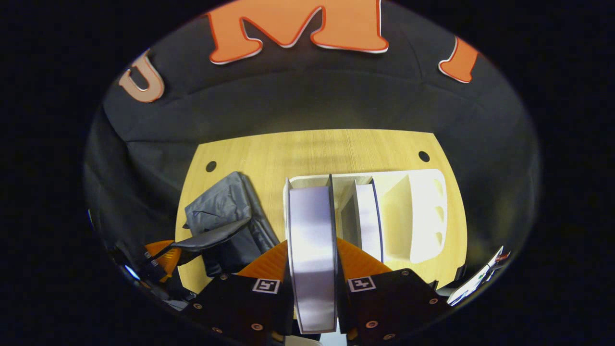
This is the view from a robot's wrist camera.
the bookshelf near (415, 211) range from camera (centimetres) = 27
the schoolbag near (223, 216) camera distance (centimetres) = 38
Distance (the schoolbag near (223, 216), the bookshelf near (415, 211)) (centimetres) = 49
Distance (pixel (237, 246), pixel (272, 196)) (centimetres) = 20
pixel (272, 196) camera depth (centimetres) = 46
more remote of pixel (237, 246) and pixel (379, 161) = pixel (379, 161)
